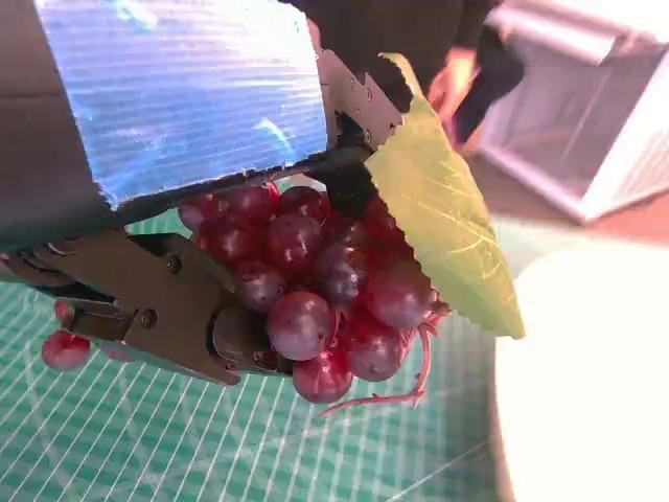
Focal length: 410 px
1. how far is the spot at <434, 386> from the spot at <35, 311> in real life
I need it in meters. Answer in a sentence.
The distance separating the spot at <35, 311> and the spot at <434, 386> is roughly 0.268 meters.
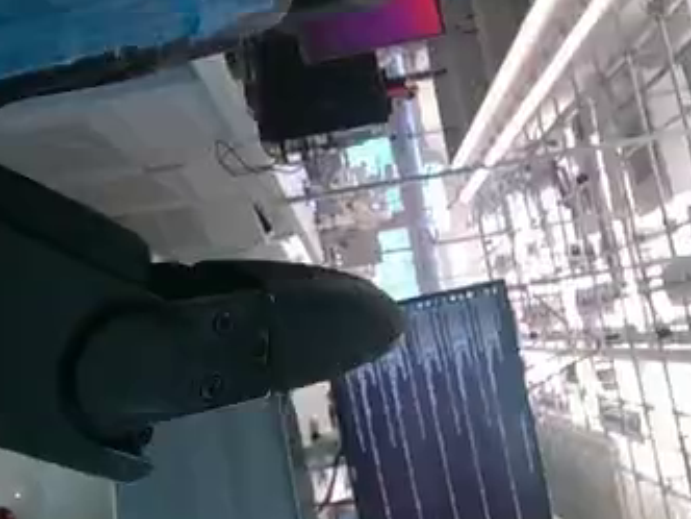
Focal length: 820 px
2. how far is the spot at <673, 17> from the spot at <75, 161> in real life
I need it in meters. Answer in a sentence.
The distance separating the spot at <75, 161> and the spot at <673, 17> is roughly 3.334 meters.
